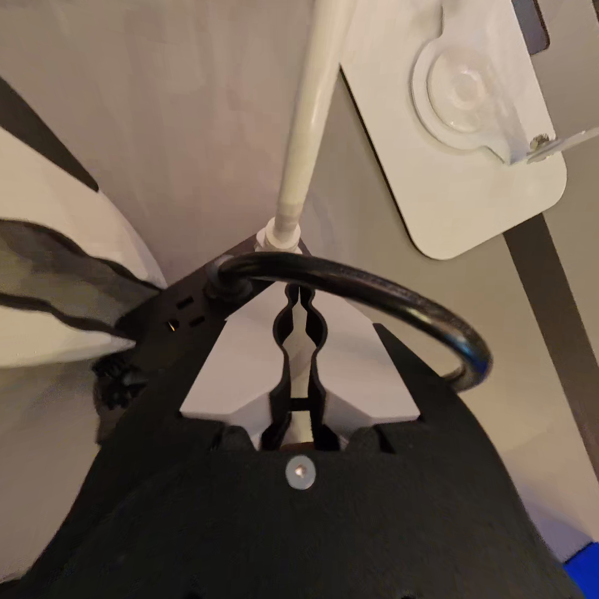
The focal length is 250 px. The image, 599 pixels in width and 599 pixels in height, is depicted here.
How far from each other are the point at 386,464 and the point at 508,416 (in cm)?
24.4

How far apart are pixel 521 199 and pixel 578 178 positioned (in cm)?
7.4

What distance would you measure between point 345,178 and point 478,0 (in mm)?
185

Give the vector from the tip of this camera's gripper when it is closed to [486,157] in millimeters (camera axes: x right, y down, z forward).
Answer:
(153, -102, 54)

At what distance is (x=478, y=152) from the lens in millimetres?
205

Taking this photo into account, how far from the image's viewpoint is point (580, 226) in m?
0.23

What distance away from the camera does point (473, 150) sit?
204mm

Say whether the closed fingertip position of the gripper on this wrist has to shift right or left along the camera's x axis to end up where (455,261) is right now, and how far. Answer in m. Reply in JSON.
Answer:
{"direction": "right", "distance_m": 0.127}

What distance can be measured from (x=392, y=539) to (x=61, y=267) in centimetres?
20.2

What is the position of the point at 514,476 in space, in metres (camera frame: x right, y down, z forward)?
(0.188, 0.155, 0.220)

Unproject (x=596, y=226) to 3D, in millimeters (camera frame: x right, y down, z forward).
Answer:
(279, -68, 236)

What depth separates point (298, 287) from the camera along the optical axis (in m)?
0.13

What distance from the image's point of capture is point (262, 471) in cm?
4.9

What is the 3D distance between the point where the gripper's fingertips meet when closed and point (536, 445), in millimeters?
266

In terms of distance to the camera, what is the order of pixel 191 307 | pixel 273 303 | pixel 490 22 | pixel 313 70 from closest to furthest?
pixel 313 70
pixel 273 303
pixel 191 307
pixel 490 22

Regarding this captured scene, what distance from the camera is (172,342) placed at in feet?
0.45

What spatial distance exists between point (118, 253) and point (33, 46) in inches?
5.98

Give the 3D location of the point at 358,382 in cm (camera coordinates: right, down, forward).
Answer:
(1.7, 2.4, 7.3)

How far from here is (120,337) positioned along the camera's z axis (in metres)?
0.12

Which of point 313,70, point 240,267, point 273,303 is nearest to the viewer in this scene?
point 313,70

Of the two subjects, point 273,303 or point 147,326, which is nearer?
point 273,303

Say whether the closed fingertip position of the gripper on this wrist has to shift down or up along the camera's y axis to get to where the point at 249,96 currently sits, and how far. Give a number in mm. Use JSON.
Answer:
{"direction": "up", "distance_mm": 125}

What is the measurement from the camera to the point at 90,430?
0.16m

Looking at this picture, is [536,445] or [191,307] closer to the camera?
[191,307]

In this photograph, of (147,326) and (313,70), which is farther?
(147,326)

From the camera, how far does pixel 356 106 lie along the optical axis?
189 mm

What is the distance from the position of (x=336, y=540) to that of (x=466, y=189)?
0.799 ft
